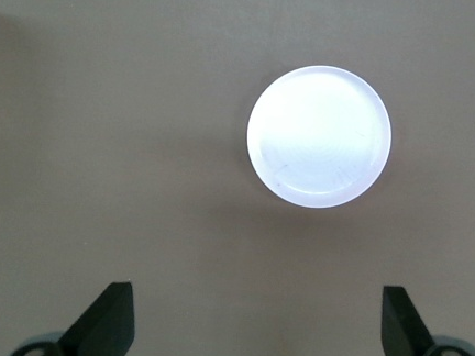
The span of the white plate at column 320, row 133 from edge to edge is 0.183 meters.
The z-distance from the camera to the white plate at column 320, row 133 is 0.553 meters.
